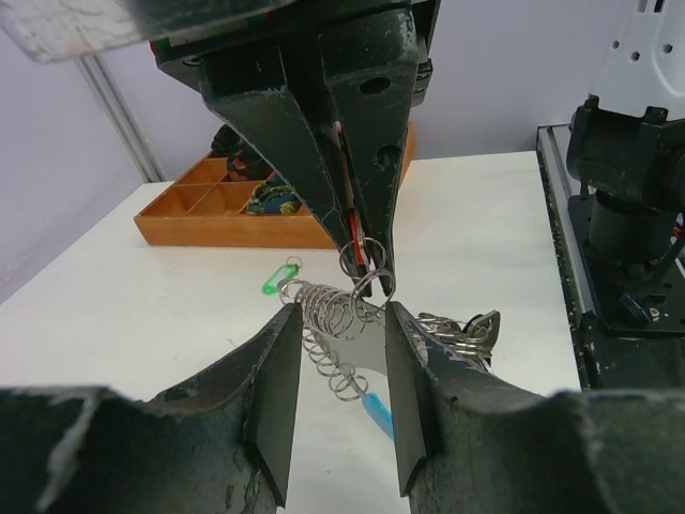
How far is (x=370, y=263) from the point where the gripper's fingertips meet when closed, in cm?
2.8

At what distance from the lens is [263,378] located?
8.3cm

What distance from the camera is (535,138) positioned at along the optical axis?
643 millimetres

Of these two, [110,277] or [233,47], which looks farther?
[110,277]

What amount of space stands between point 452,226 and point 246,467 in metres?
0.451

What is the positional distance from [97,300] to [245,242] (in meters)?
0.200

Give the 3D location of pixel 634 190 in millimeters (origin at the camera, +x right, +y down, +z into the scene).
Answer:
(205, -48, 298)

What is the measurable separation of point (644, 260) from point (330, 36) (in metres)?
0.368

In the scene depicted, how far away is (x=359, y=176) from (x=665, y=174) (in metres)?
0.267

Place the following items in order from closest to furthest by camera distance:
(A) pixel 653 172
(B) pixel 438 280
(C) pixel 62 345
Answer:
(A) pixel 653 172, (B) pixel 438 280, (C) pixel 62 345

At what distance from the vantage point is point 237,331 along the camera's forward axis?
427mm

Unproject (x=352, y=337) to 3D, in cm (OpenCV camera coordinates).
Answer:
(0.2, 3.8, 19.5)

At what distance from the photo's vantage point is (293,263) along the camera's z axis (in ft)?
1.608

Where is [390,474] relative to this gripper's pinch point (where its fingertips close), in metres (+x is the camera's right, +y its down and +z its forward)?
(0.030, 0.129, 0.133)

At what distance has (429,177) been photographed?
59.2 centimetres

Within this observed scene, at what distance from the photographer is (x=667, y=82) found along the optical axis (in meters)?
0.265

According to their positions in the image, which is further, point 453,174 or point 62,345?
point 453,174

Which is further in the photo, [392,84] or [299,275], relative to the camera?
[299,275]

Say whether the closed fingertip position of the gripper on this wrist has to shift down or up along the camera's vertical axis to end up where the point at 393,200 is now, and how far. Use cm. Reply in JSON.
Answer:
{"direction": "up", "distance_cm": 3.8}

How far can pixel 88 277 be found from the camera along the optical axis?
0.573 meters

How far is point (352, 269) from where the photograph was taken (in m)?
0.170

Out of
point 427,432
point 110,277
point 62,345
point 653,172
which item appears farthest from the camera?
point 110,277

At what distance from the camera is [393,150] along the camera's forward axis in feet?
0.417

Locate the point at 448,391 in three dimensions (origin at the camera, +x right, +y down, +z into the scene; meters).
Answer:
(0.017, 0.024, 0.073)

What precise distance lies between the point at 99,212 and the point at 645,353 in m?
0.814

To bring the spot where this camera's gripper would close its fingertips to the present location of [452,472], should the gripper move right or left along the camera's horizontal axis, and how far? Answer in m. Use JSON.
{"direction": "right", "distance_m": 0.017}

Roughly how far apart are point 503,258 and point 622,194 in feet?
0.449
